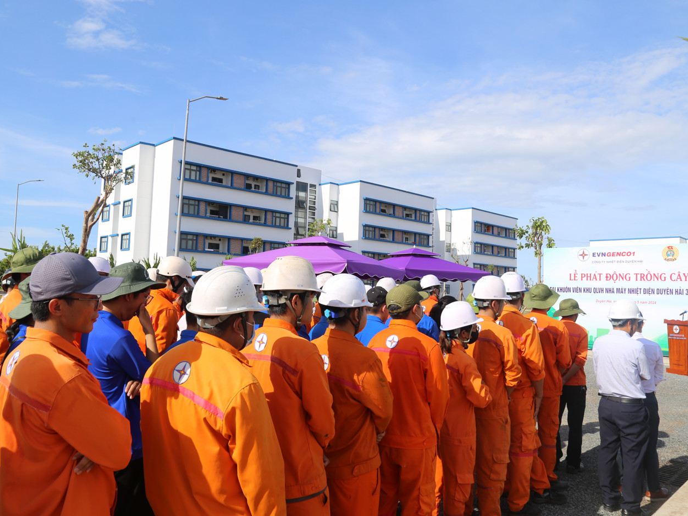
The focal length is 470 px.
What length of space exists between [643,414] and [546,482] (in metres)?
1.12

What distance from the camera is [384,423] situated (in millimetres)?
3035

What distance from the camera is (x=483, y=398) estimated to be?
3.75 metres

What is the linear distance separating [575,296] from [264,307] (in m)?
15.1

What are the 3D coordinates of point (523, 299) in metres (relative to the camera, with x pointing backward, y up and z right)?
(-5.30, -0.47, 2.03)

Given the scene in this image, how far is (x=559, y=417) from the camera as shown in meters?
5.35

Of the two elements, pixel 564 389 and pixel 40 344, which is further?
pixel 564 389

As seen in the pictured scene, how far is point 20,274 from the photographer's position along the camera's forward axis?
4279mm

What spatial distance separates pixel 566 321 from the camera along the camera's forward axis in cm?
571

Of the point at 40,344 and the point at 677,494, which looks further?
the point at 677,494

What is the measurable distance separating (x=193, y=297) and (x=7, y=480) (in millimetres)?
967

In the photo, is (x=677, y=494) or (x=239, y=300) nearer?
(x=239, y=300)

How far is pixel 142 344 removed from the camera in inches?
156

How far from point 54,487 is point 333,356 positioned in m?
1.63

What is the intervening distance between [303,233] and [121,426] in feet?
161

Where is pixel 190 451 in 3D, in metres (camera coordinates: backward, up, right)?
(-1.89, -0.78, -0.62)

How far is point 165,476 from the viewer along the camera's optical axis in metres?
1.99

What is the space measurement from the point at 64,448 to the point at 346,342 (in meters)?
1.65

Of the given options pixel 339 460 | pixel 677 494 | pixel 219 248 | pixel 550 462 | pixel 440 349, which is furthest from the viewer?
pixel 219 248

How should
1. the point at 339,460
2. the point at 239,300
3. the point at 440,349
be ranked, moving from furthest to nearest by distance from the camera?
1. the point at 440,349
2. the point at 339,460
3. the point at 239,300

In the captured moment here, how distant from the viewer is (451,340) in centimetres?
399

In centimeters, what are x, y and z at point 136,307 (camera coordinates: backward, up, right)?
(-309, -33, -137)

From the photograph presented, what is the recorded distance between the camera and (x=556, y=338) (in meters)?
5.19
